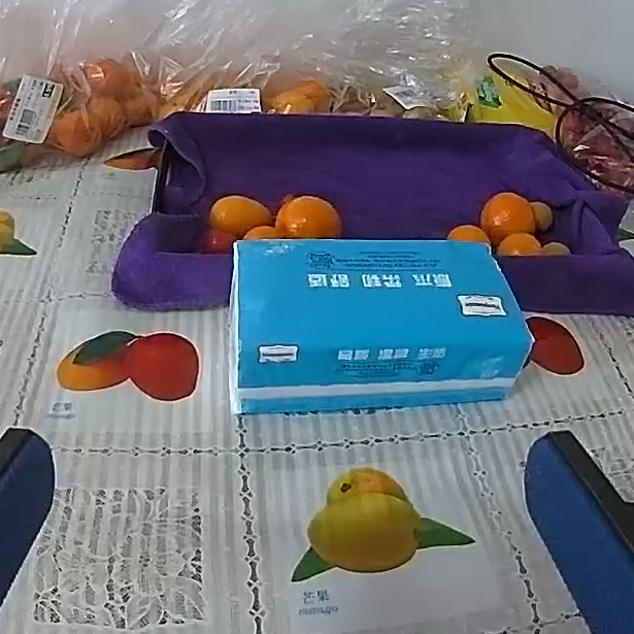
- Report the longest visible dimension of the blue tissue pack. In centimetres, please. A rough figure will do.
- about 16 centimeters
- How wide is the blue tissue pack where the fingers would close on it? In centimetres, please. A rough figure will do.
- about 9 centimeters
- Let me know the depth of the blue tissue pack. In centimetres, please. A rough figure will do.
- about 31 centimeters
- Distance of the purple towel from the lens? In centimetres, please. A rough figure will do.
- about 54 centimeters
